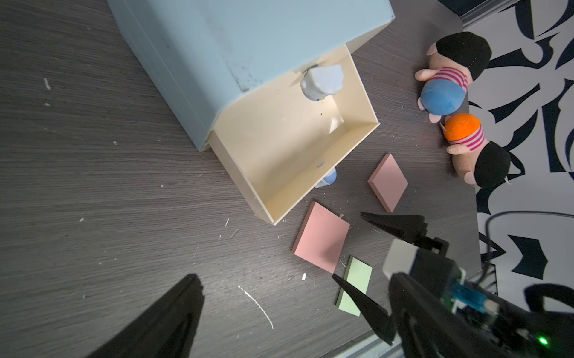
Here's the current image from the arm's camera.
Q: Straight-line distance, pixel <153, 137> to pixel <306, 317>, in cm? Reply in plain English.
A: A straight line from pixel <153, 137> to pixel <306, 317> would be 30.0 cm long.
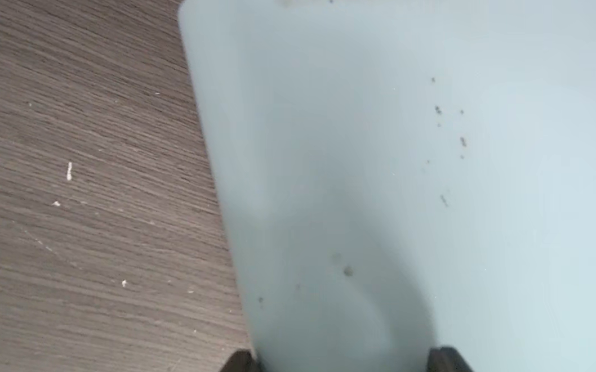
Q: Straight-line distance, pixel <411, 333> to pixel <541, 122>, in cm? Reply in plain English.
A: A straight line from pixel <411, 333> to pixel <541, 122> would be 7.3 cm long.
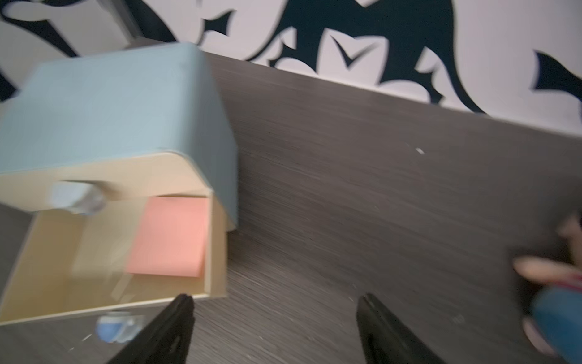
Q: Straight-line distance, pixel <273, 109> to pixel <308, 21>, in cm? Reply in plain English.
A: A straight line from pixel <273, 109> to pixel <308, 21> would be 16.6 cm long.
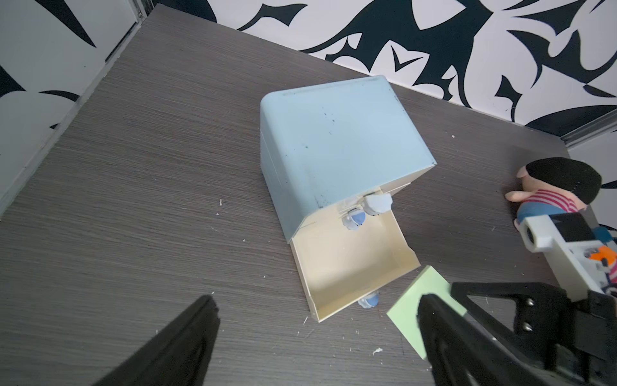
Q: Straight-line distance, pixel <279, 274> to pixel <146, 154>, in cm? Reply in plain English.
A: A straight line from pixel <279, 274> to pixel <146, 154> would be 27.4 cm long.
